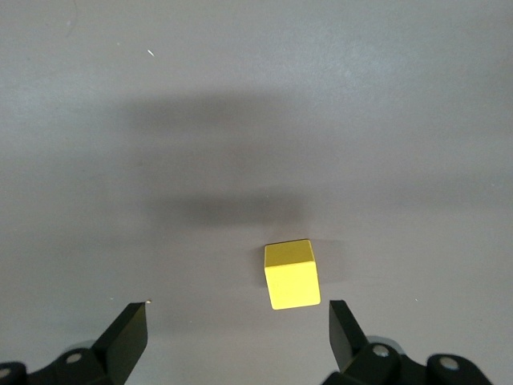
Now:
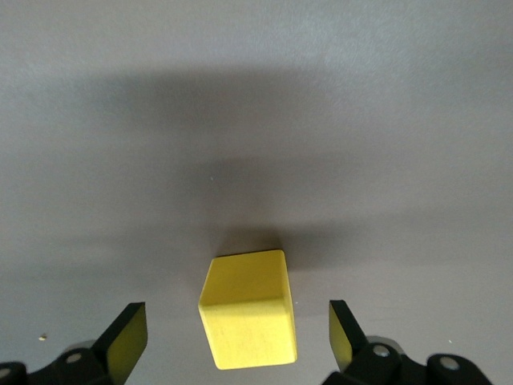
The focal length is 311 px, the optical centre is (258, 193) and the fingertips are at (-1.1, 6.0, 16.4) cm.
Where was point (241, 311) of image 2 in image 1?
[287, 269]
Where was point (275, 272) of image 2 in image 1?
[306, 250]
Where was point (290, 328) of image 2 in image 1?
[316, 280]
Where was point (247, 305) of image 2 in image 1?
[290, 265]
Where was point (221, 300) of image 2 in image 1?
[275, 263]
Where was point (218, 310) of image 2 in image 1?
[274, 269]
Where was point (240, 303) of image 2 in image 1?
[286, 264]
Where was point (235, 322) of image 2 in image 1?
[284, 277]
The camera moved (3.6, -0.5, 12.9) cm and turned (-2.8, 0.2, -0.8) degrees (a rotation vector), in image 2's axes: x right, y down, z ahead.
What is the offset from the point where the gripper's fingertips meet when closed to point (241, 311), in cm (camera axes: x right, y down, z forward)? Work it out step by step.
In image 1: (287, 269)
Lens distortion: small
Corrected for the turn = (287, 269) rotated by (2.8, -0.2, 0.8) degrees = (285, 253)
Parallax in y = 253 - 311 = -58 px
Pixels from centre = 253 - 193 = 60 px
Depth = (focal length * move down - pixels from centre * move ahead) / parallax = (311 * (-0.5) - 60 * 12.9) / (-58) = (-155.5 - 774) / (-58) = -929.5 / (-58) = 16.0 cm
Right of the camera = (x - centre x) * depth / focal length = (241 - 258) * 16.0 / 311 = -0.9 cm
Down from the camera = (y - centre y) * depth / focal length = (311 - 193) * 16.0 / 311 = 6.1 cm
From the fingertips = (right, down, depth) - fingertips = (-0.9, 6.1, 16.0) - (-1.1, 6.0, 16.4) = (0.2, 0.1, -0.4) cm
Is that point where the fingertips would close? yes
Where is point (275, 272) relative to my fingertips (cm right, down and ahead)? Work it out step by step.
In image 1: (306, 250)
Lens distortion: small
Corrected for the turn = (306, 250) rotated by (2.8, -0.2, 0.8) degrees = (304, 235)
Parallax in y = 235 - 272 = -37 px
Pixels from centre = 235 - 193 = 42 px
Depth = (focal length * move down - pixels from centre * move ahead) / parallax = (311 * (-0.5) - 42 * 12.9) / (-37) = (-155.5 - 541.8) / (-37) = -697.3 / (-37) = 18.8 cm
Right of the camera = (x - centre x) * depth / focal length = (275 - 258) * 18.8 / 311 = 1.0 cm
Down from the camera = (y - centre y) * depth / focal length = (272 - 193) * 18.8 / 311 = 4.8 cm
From the fingertips = (right, down, depth) - fingertips = (1.0, 4.8, 18.8) - (-1.1, 6.0, 16.4) = (2.1, -1.2, 2.4) cm
Is that point where the fingertips would close? no
